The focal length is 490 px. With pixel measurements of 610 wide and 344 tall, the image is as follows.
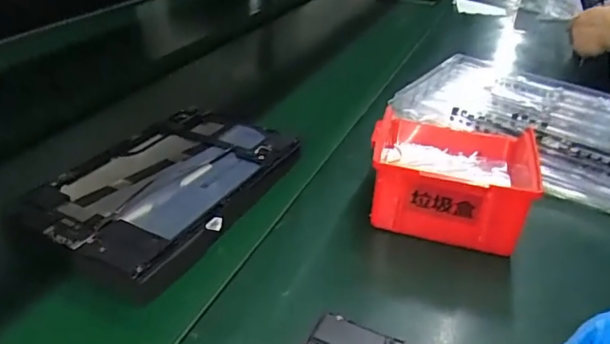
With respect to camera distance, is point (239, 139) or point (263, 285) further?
point (239, 139)

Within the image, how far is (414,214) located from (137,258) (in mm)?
219

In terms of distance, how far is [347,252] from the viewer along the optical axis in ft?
1.299

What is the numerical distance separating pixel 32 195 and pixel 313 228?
0.787 feet

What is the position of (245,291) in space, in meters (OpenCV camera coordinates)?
(-0.043, 0.085, 0.347)

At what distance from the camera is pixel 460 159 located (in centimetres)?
48.3

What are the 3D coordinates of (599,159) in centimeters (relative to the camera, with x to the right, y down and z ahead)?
(27.6, -1.2, 48.2)

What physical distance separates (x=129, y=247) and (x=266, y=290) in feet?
0.352

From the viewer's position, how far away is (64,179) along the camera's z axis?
0.425 metres

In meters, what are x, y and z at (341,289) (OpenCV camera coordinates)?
(0.026, 0.087, 0.367)

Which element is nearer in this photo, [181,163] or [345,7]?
[181,163]

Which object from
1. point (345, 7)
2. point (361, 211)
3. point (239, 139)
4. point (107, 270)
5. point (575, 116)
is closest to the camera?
point (107, 270)

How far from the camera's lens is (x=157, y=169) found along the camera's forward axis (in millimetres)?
445

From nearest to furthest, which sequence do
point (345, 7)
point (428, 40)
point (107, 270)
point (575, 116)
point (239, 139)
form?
point (107, 270), point (239, 139), point (575, 116), point (428, 40), point (345, 7)

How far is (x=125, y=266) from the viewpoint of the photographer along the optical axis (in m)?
0.346

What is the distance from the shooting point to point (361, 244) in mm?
407

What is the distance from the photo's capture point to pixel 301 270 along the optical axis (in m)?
0.373

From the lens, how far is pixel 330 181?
47.8cm

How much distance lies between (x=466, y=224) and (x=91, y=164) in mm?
337

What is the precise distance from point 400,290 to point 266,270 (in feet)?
0.336

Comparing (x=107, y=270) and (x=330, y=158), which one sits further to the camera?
(x=330, y=158)

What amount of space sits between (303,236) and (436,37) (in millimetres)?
681

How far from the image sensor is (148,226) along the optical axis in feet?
1.237
